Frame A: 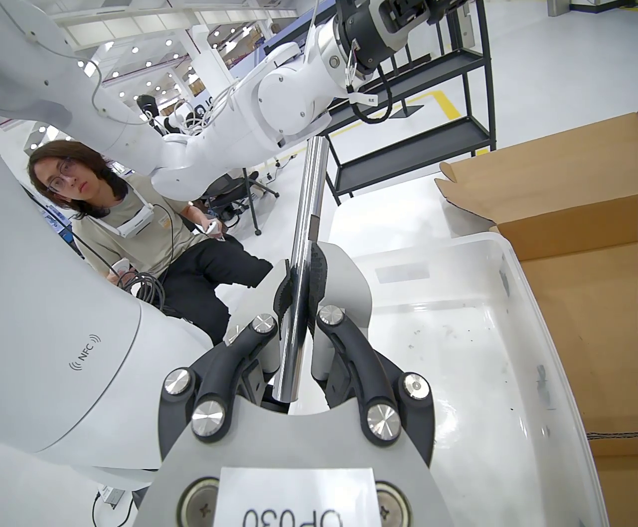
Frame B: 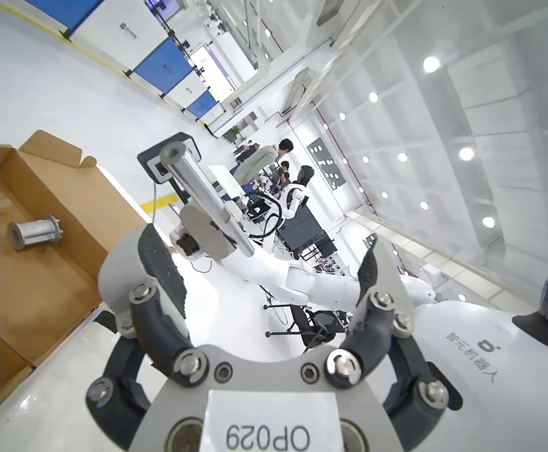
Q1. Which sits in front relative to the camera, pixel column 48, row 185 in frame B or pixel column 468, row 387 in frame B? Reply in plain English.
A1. Pixel column 468, row 387 in frame B.

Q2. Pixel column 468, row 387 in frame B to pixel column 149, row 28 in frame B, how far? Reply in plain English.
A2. I get 495.4 centimeters.

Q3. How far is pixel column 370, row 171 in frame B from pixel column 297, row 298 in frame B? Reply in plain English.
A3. Just about 635.3 centimeters.

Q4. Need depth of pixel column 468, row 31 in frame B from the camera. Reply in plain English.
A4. 194.5 centimeters.

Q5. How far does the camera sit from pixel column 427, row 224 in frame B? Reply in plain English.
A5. Close to 491.4 centimeters.

